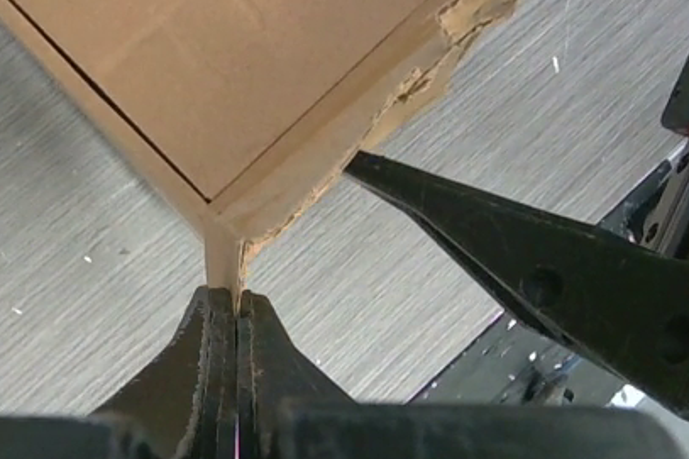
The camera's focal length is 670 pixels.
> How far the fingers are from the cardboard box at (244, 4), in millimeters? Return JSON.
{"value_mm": 88}
